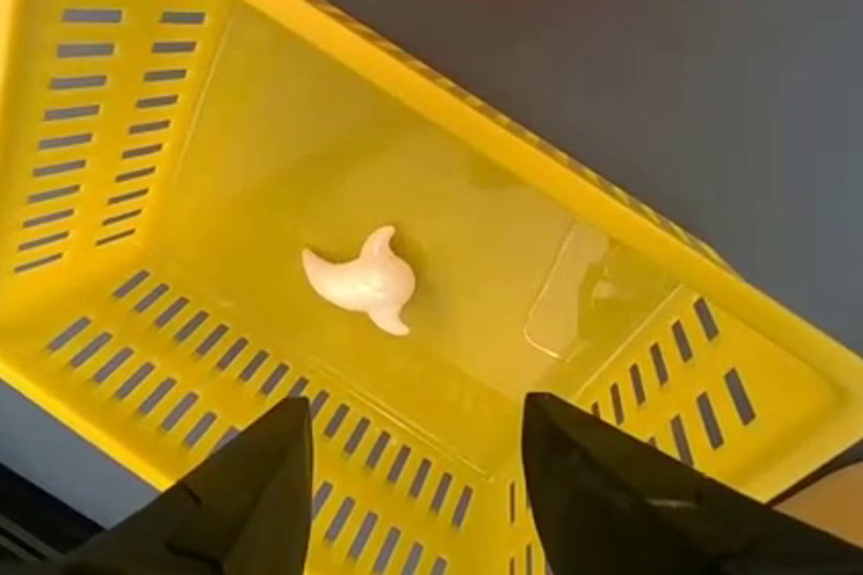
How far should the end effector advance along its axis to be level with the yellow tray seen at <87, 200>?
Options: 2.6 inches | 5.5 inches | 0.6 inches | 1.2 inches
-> 2.6 inches
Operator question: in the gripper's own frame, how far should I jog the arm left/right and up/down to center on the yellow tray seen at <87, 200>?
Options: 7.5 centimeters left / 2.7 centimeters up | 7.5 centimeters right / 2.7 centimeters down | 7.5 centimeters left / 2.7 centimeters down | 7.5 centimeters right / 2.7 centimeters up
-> 7.5 centimeters left / 2.7 centimeters up
